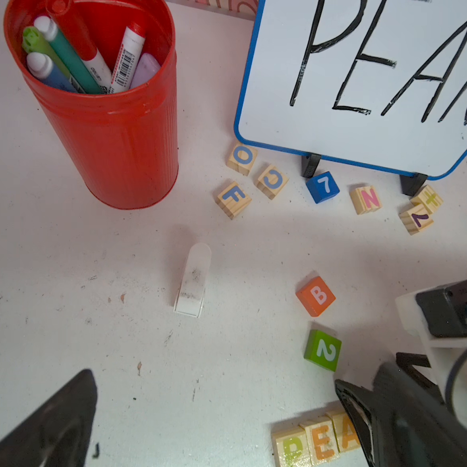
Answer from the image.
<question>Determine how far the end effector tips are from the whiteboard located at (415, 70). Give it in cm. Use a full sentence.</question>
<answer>Measured at the fingertips, my distance to the whiteboard is 34.3 centimeters.</answer>
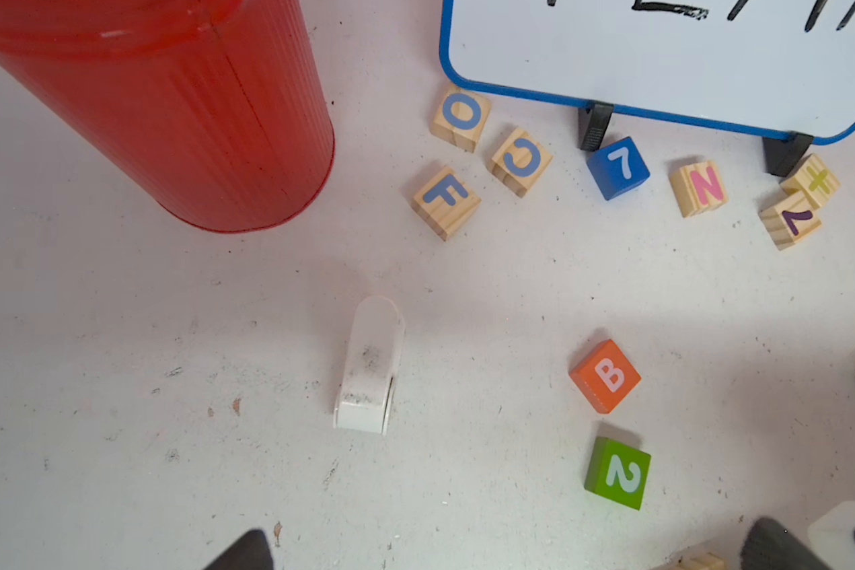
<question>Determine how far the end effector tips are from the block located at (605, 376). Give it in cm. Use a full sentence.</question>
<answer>Measured at the fingertips, my distance to the block located at (605, 376) is 18.5 centimeters.</answer>
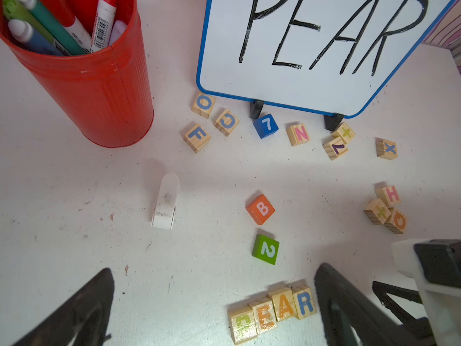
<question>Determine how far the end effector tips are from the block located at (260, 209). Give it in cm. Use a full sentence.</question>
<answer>Measured at the fingertips, my distance to the block located at (260, 209) is 20.1 centimeters.</answer>
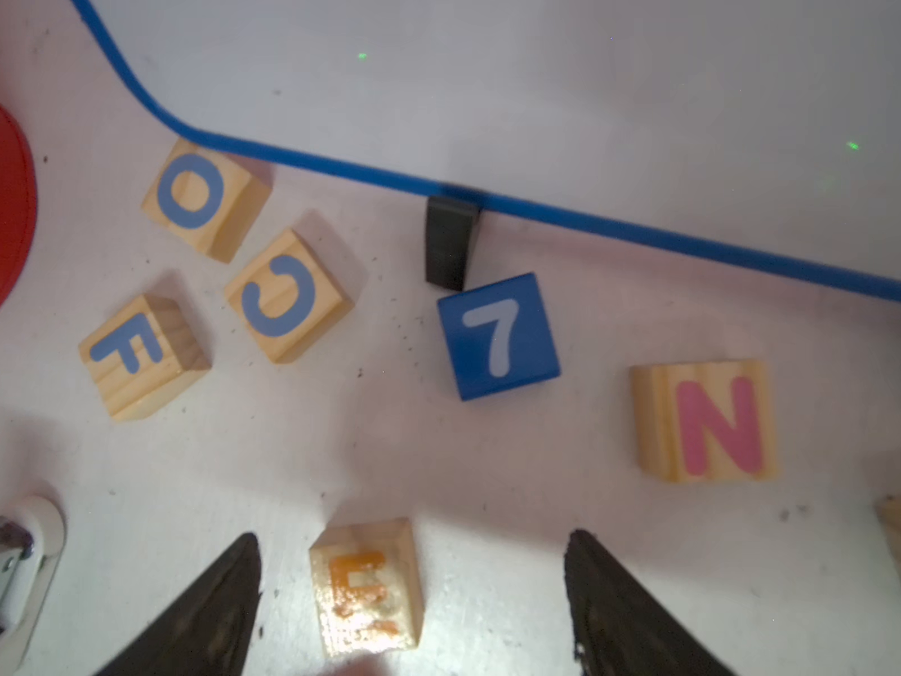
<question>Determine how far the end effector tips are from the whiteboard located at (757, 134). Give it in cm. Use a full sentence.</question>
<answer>Measured at the fingertips, my distance to the whiteboard located at (757, 134) is 11.6 centimeters.</answer>
